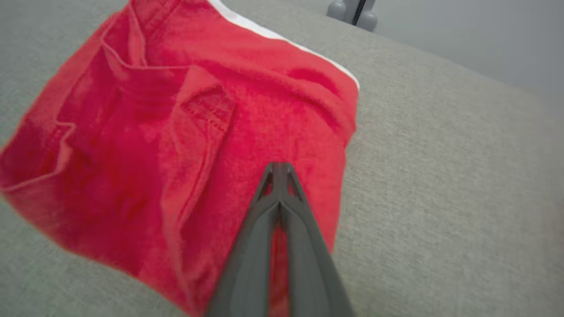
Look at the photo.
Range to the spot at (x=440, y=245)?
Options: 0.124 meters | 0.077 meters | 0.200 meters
0.124 meters
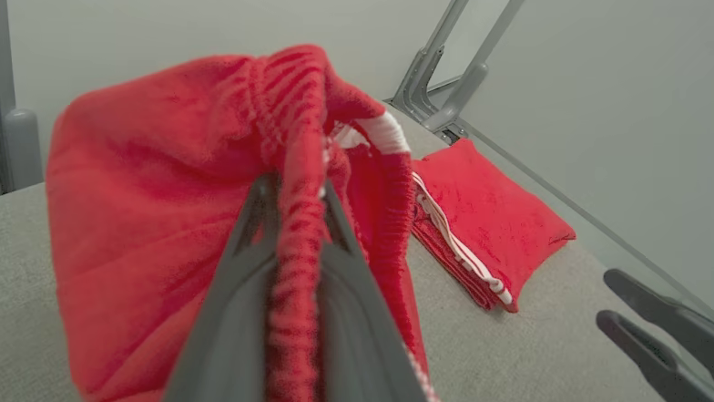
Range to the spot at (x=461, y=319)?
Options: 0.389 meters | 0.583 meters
0.389 meters
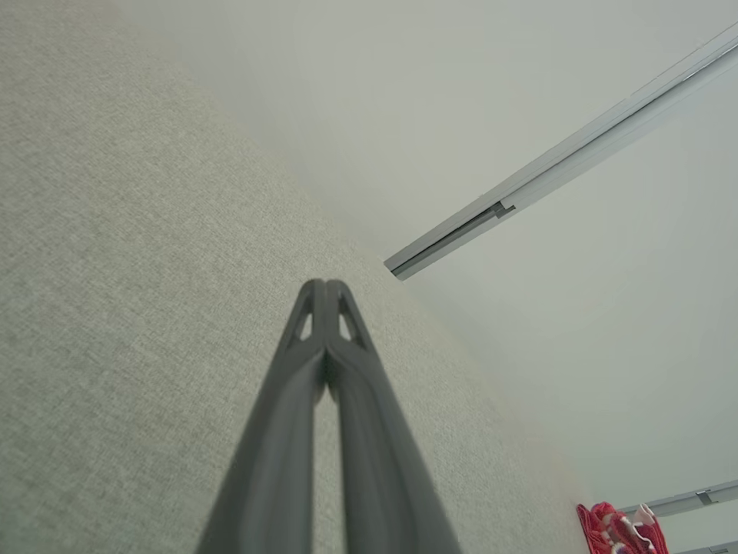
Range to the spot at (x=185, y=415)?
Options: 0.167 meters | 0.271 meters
0.167 meters
